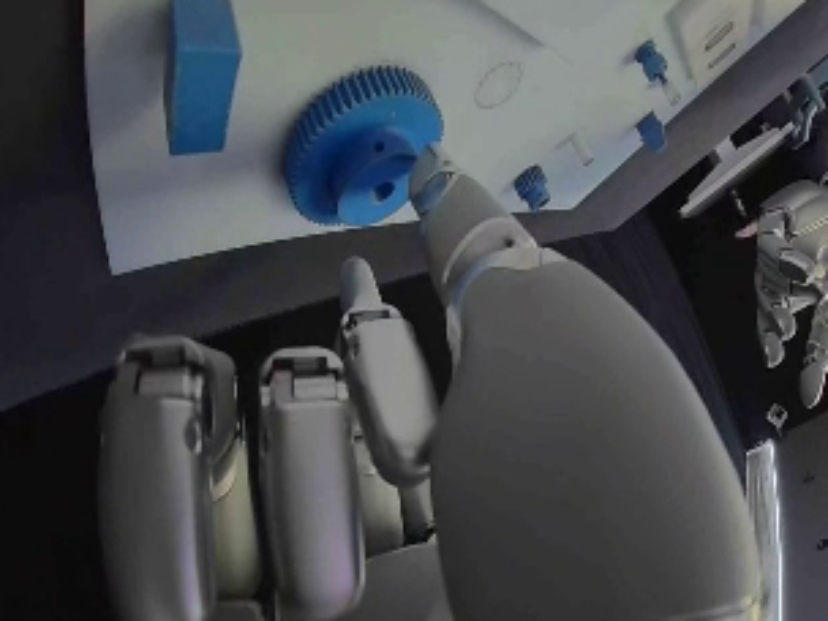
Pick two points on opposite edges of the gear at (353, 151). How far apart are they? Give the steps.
Actual span: about 5.4 cm
Edge pixels: (314, 222), (401, 68)
Apparent span = sqrt((401 - 314)^2 + (222 - 68)^2) = 177 px
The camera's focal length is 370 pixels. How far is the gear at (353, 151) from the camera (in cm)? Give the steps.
Depth = focal length * actual span / apparent span = 370 * 5.4 / 177 = 11.3 cm
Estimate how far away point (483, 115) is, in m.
0.16
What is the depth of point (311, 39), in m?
0.08
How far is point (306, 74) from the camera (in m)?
0.09
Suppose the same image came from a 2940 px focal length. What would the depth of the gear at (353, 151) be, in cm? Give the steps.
Depth = focal length * actual span / apparent span = 2940 * 5.4 / 177 = 89.7 cm
